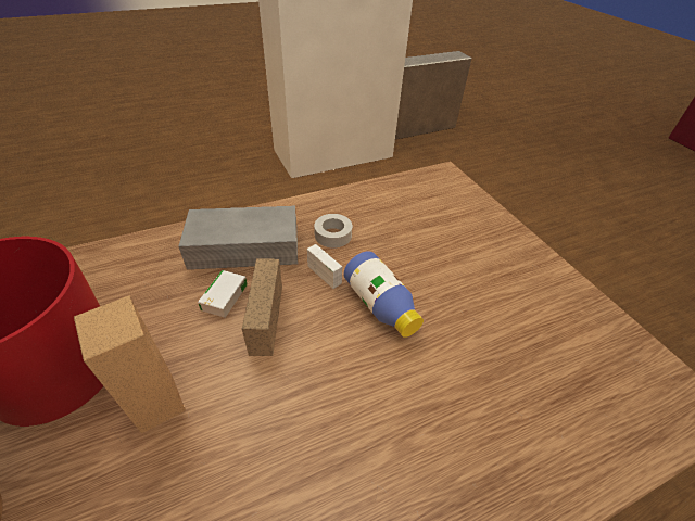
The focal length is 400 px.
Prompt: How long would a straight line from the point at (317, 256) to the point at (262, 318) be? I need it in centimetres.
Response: 12cm.

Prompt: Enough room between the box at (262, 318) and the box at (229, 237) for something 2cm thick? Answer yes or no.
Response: Yes.

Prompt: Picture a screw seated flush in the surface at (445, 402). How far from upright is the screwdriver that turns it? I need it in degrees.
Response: 0°.

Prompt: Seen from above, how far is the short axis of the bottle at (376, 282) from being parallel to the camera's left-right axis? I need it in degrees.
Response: 33°.

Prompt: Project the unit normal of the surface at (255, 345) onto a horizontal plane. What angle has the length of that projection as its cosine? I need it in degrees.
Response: 0°.

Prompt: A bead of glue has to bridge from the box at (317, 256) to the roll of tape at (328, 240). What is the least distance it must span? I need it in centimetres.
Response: 3cm.

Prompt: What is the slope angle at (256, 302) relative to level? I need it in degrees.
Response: 0°.

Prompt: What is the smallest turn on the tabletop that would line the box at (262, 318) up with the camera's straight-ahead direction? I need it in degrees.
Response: 3°.

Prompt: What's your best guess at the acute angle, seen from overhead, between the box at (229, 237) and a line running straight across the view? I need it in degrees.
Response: 6°.

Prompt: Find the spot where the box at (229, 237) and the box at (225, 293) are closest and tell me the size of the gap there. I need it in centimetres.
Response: 2cm.

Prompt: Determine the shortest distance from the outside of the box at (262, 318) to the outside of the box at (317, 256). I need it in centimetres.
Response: 5cm.

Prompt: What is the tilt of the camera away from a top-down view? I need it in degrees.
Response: 45°.

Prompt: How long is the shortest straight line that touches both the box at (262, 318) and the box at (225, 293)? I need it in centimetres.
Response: 2cm.

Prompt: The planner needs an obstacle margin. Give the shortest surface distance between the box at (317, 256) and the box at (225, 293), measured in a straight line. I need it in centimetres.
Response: 8cm.

